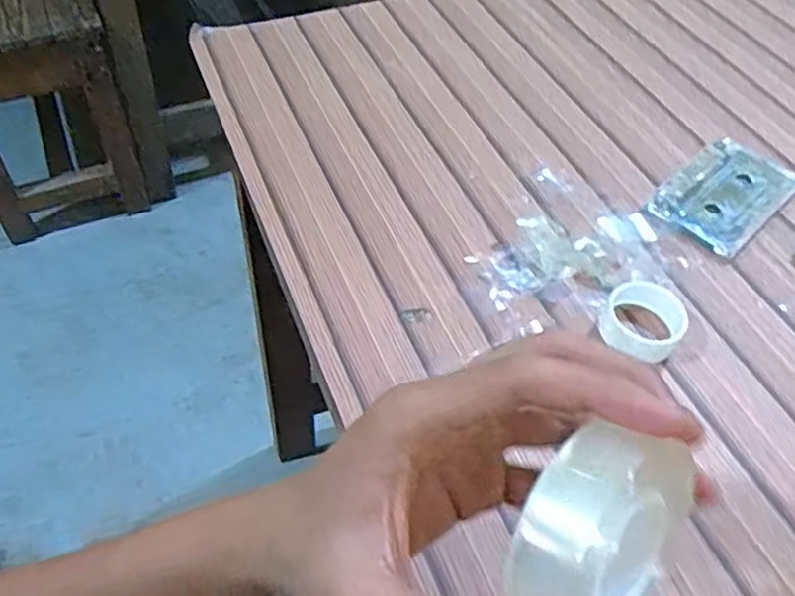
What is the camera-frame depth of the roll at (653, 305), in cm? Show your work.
Edge pixels: (606, 299), (686, 334)
Real size across the line of sight ≈ 4.9 cm
Size in the image = sqrt((686 - 606)^2 + (334 - 299)^2) = 87 px
Focal length ≈ 730 px
Depth = focal length * real size / size in the image = 730 * 4.9 / 87 = 41.1 cm
